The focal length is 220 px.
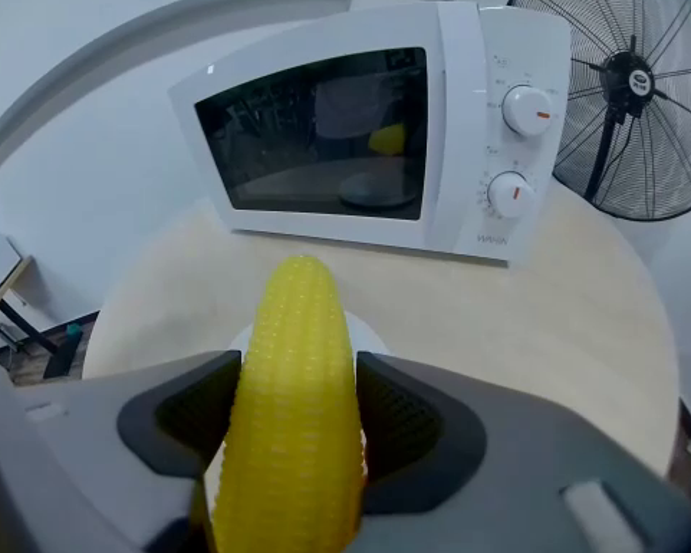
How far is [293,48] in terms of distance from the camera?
0.128 meters

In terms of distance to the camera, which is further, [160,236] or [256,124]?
[160,236]

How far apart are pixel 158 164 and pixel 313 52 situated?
2.193 ft

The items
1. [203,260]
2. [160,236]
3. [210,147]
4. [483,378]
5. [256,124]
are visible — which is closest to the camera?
[483,378]

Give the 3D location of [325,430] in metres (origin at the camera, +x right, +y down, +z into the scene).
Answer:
(-0.005, 0.053, 0.068)

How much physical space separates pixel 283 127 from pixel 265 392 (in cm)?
24.2

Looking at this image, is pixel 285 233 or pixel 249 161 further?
pixel 285 233

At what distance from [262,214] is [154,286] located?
216 millimetres

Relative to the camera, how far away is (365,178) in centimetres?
22.3

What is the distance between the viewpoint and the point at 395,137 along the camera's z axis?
0.182 m

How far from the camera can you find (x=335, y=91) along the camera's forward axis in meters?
0.159

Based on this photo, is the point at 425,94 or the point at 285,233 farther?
the point at 285,233

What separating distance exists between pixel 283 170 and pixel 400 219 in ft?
0.496

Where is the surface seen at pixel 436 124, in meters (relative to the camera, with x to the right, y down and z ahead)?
(0.084, -0.127, 0.160)

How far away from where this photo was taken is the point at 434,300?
0.229 meters

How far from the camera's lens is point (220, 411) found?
0.067 m

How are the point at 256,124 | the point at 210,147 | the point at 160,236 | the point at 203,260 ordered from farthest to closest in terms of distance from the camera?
1. the point at 160,236
2. the point at 203,260
3. the point at 210,147
4. the point at 256,124

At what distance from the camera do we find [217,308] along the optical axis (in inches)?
9.30

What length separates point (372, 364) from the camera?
0.083 meters

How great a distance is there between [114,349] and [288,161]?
0.342m

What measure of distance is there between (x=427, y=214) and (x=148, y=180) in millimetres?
776

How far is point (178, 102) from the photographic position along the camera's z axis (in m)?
0.178

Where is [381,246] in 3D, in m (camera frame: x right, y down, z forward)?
(0.048, -0.040, 0.291)
